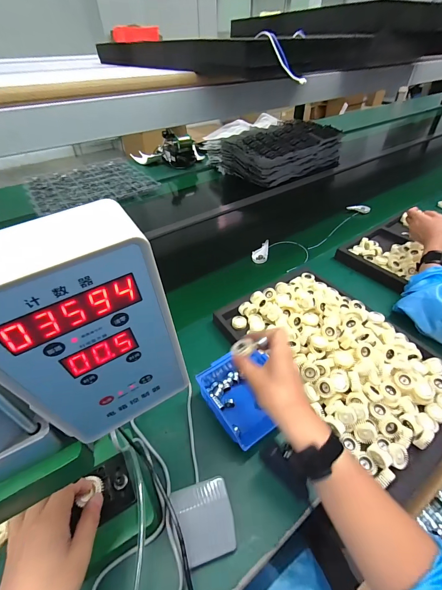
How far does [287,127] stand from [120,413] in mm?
1526

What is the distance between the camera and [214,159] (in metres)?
1.321

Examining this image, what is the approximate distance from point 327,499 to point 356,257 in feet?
2.042

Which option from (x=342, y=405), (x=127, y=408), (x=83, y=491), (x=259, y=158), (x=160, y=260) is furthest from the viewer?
(x=160, y=260)

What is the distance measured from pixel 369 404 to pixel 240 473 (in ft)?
0.778

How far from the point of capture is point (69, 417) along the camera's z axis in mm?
183

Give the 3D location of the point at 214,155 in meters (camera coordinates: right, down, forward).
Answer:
(-0.029, -0.663, 1.316)

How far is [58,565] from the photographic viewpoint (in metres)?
0.263

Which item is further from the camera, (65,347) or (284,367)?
(284,367)

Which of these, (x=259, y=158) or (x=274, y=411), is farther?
(x=259, y=158)

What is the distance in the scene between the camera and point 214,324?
2.106 ft

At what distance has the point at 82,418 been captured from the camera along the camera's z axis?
0.190m

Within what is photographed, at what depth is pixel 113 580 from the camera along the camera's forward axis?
1.114 feet

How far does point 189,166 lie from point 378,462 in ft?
4.563

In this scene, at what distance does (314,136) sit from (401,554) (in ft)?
4.915

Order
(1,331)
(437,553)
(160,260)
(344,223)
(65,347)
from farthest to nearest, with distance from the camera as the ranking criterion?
(160,260) > (344,223) > (437,553) > (65,347) > (1,331)

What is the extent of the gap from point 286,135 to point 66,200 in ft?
3.329

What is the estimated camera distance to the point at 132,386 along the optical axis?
0.198 metres

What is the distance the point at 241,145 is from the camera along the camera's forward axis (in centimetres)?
120.0

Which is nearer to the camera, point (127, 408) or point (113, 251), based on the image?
point (113, 251)

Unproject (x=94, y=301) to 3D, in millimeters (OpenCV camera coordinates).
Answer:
(-63, 3, 138)

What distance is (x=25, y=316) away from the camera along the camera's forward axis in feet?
0.406

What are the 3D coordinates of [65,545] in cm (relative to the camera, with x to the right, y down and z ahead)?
(-15.4, 24.6, 27.3)
